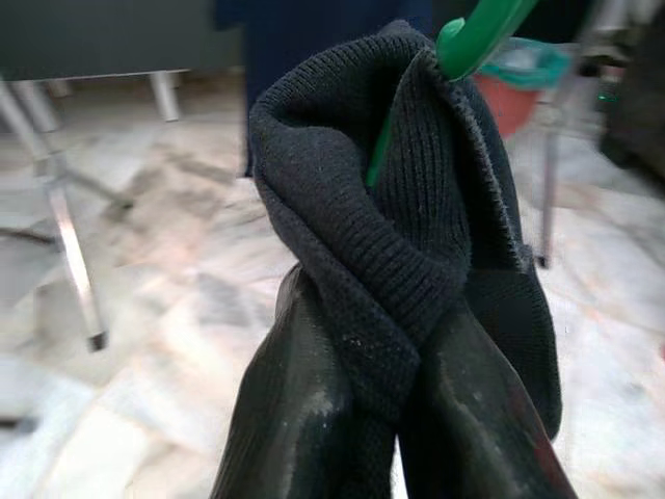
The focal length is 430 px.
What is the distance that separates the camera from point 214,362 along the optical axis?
85.6cm

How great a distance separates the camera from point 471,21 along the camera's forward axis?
6.1cm

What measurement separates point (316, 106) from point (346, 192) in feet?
0.087

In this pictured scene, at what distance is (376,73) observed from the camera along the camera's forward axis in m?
0.080

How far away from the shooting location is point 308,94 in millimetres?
83

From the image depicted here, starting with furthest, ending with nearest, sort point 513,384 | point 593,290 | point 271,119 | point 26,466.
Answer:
point 593,290, point 26,466, point 271,119, point 513,384

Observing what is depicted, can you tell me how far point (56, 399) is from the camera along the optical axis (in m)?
0.795

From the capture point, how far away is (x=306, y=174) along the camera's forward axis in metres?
0.072

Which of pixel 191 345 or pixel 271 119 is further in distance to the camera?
pixel 191 345

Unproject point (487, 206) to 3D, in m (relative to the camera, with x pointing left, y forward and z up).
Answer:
(-0.026, 0.073, 0.007)

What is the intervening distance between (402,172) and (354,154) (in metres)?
0.011

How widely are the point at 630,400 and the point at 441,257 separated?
3.422ft

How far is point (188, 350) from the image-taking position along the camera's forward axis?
0.869 m

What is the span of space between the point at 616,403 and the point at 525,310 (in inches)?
38.74

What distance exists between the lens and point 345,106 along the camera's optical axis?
83 millimetres

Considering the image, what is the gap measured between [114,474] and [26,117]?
651 mm

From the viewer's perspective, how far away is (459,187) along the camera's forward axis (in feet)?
0.235

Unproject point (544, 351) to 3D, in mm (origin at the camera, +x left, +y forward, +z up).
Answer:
(-50, 101, -25)

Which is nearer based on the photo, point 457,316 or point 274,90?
point 457,316

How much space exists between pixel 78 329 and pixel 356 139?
3.262 feet

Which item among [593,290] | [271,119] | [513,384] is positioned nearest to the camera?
[513,384]

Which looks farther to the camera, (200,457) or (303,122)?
(200,457)

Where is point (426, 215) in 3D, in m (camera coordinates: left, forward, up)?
(-0.014, 0.068, 0.005)
